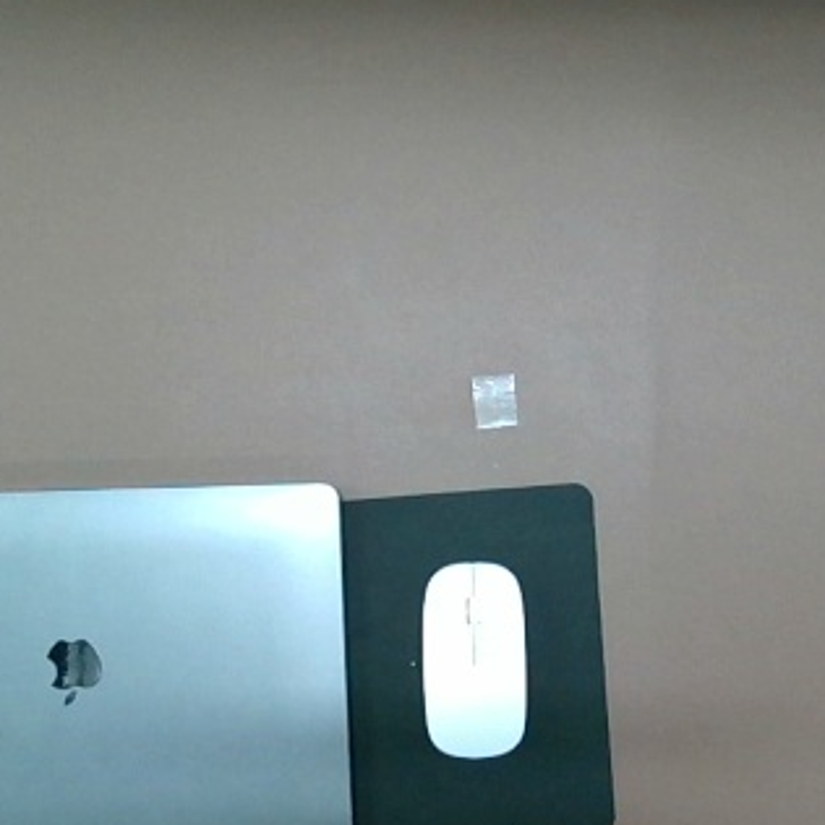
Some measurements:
Euclidean distance the mat located at (549,787) to the laptop located at (79,669): 27.7 cm
grip width for the mouse: 5.9 cm
longest side of the mouse: 11.4 cm
